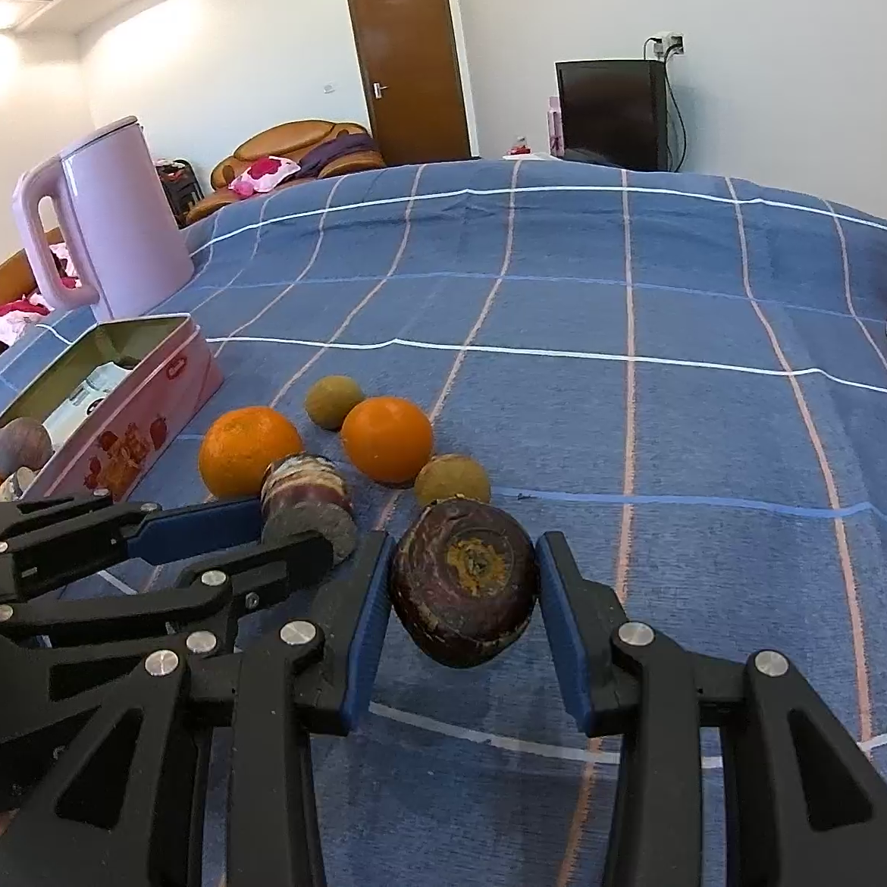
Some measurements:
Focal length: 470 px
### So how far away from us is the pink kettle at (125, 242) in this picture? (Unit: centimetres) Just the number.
36.0

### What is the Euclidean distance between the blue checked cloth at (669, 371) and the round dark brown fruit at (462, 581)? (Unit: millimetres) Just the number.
165

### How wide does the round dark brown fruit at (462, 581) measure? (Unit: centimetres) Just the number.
3.4

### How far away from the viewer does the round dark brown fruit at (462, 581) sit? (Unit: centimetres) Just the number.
10.0

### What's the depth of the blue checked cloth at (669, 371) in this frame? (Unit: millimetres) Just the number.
214

